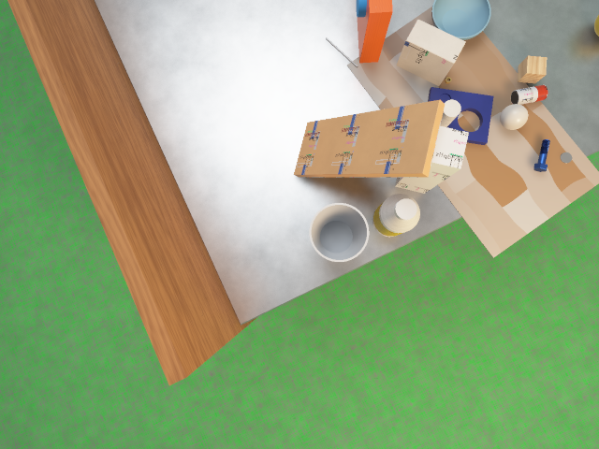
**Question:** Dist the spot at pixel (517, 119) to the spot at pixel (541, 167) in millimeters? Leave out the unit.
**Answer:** 93

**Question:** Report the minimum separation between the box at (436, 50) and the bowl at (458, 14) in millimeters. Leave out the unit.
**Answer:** 31

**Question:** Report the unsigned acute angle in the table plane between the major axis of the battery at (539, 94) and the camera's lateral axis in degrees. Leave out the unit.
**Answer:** 10

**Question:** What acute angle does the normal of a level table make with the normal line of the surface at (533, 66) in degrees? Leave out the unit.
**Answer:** 0

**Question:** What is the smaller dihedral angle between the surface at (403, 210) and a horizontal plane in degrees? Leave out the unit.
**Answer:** 0

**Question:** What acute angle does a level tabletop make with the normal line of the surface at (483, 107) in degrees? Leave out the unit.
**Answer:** 89

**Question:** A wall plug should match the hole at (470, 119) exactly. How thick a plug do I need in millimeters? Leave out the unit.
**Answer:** 43

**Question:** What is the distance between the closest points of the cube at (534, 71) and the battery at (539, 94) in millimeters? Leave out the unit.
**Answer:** 10

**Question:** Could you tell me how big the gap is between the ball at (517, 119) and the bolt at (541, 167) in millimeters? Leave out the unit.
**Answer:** 45

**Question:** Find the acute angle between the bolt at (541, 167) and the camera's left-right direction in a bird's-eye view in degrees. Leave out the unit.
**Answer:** 75

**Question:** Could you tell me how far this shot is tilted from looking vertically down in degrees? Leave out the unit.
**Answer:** 7

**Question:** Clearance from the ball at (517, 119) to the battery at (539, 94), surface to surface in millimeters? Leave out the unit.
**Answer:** 7

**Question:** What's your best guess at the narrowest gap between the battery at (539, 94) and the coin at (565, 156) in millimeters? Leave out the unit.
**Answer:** 98

